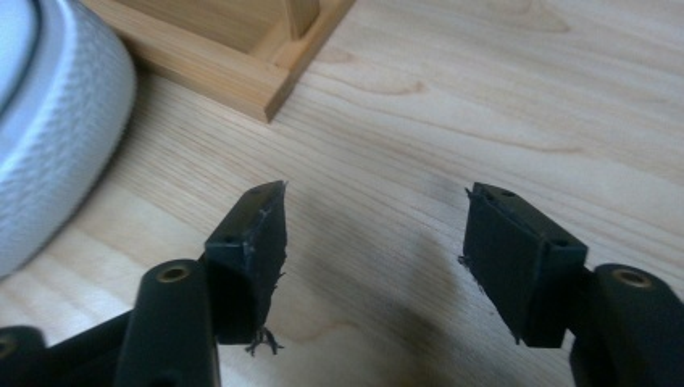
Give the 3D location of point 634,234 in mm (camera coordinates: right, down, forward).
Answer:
(101, 14, 120)

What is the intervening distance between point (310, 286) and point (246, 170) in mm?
50

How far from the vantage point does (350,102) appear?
0.469 feet

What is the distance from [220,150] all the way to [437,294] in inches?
3.71

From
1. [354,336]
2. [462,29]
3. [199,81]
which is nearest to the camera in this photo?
[354,336]

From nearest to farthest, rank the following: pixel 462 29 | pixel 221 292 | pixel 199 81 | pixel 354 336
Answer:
pixel 221 292 < pixel 354 336 < pixel 199 81 < pixel 462 29

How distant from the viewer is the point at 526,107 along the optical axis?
0.142 metres

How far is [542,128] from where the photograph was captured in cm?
13.8

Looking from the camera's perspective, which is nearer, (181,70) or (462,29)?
(181,70)

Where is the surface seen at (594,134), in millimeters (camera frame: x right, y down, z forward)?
(99, -23, 136)

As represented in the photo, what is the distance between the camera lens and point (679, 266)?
116mm

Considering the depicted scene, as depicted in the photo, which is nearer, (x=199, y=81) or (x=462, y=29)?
(x=199, y=81)

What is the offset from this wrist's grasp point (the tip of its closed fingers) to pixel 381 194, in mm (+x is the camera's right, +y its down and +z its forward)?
(6, -6, 14)

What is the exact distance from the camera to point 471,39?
6.16 inches

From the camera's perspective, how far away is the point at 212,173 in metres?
0.131

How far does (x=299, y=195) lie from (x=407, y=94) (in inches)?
2.44

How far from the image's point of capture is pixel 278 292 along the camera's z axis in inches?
4.45

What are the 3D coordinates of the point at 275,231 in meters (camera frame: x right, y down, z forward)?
(-0.016, 0.010, 0.087)

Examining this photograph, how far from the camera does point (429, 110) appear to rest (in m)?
0.141

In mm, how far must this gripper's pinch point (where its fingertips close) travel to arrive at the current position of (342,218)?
14

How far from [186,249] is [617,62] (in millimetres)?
191

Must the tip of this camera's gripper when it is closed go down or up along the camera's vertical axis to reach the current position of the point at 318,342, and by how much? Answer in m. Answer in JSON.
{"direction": "down", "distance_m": 0.039}

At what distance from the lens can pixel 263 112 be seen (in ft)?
0.436

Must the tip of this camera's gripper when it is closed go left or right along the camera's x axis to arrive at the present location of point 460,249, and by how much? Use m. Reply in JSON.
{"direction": "right", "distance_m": 0.031}

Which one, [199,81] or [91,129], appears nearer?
[91,129]

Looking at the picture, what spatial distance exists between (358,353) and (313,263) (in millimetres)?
31

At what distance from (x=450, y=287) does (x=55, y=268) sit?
0.431ft
